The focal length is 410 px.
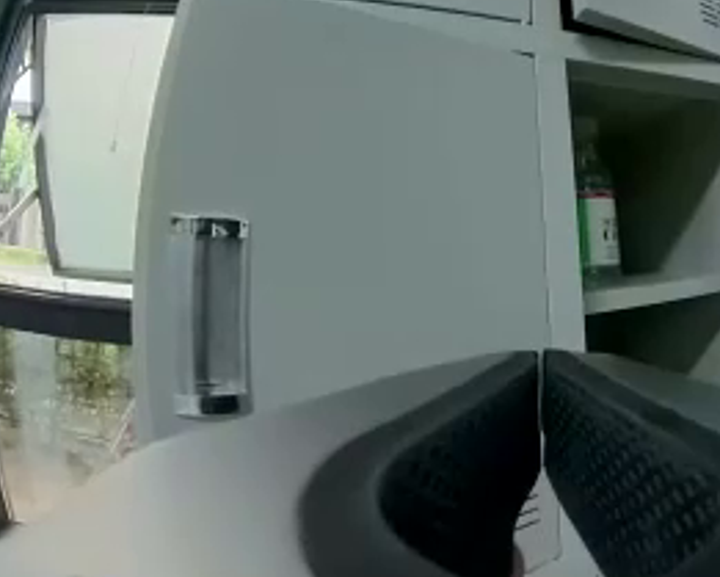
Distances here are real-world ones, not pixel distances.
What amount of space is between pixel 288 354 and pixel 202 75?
0.544 feet

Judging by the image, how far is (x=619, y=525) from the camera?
0.261 ft

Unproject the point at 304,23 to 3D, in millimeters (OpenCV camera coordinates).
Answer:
(-47, -163, 246)

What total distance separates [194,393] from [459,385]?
19.2cm

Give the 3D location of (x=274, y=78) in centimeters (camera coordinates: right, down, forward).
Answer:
(-5.9, -12.2, 24.7)

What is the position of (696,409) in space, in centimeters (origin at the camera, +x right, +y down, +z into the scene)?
(6.1, 2.9, 6.6)

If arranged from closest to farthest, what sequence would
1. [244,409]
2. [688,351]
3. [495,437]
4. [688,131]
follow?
[495,437]
[244,409]
[688,131]
[688,351]

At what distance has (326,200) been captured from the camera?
260 millimetres

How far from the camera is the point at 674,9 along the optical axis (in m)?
0.261

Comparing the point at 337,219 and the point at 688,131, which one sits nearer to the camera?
the point at 337,219

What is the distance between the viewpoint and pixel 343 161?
0.855ft

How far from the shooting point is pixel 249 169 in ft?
0.818

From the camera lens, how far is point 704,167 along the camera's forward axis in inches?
15.55

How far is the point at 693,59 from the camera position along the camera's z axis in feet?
0.916

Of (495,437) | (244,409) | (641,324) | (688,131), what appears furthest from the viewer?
(641,324)

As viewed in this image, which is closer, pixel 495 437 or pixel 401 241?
pixel 495 437

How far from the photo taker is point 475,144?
0.279 meters

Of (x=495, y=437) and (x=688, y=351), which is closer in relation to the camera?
(x=495, y=437)

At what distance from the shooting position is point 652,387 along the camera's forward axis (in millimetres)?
79

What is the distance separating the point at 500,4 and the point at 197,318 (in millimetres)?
321

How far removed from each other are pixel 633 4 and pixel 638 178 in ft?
1.184

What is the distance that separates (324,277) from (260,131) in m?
0.093
